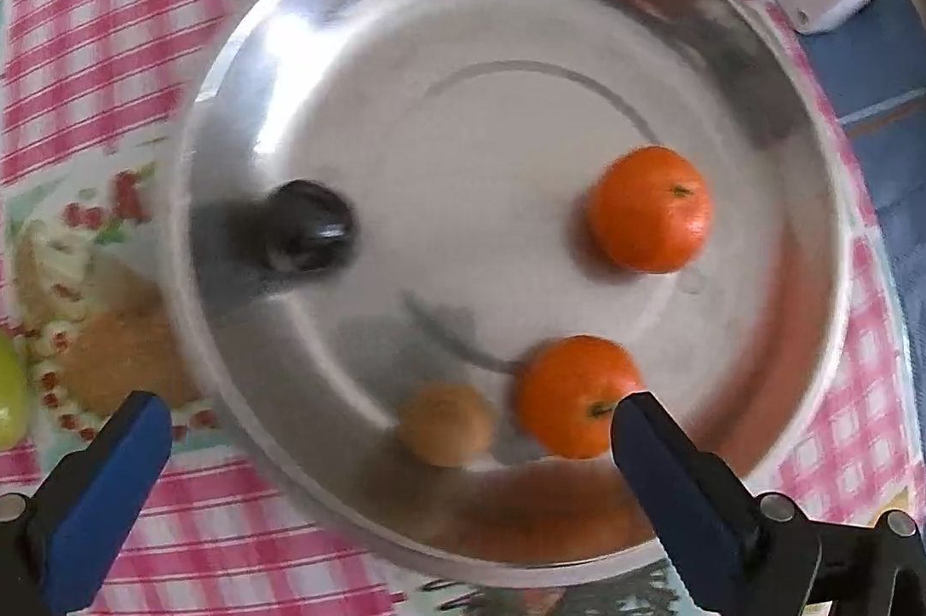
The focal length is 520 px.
Looking at the steel plate at column 454, row 63 and the brown fruit at column 444, row 420, the camera sits closer to the brown fruit.
A grasp on the brown fruit at column 444, row 420 requires a jaw opening of about 26 millimeters.
